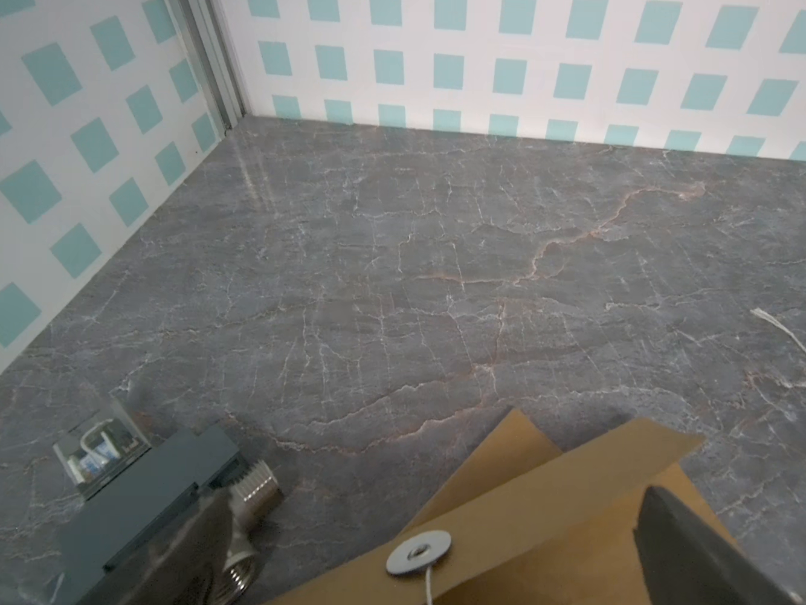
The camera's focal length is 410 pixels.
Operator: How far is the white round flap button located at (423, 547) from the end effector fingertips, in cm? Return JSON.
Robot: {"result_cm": 6.4}
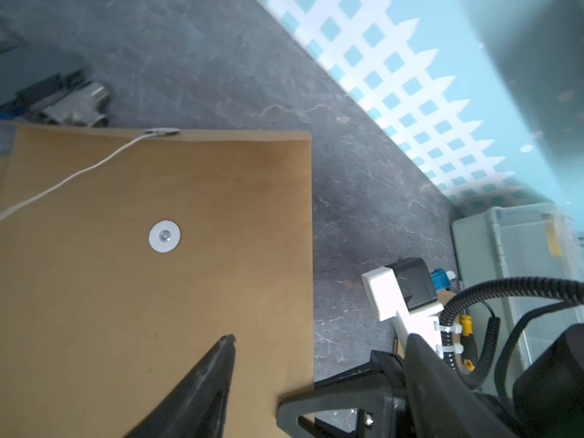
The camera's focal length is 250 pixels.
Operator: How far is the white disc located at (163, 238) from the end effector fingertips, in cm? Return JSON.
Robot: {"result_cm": 16.9}
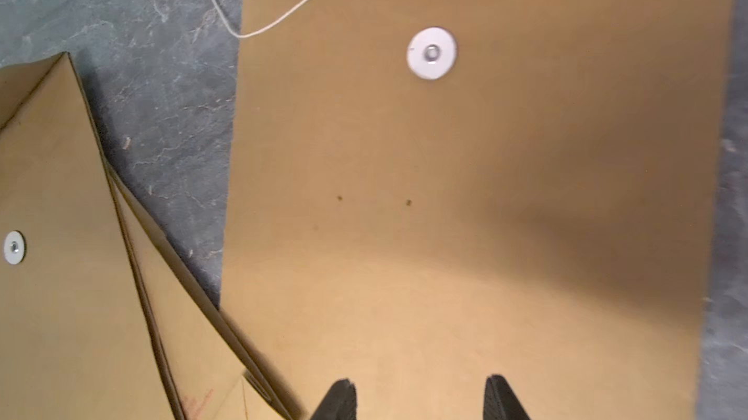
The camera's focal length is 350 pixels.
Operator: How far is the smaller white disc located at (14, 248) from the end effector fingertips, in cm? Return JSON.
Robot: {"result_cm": 36.9}
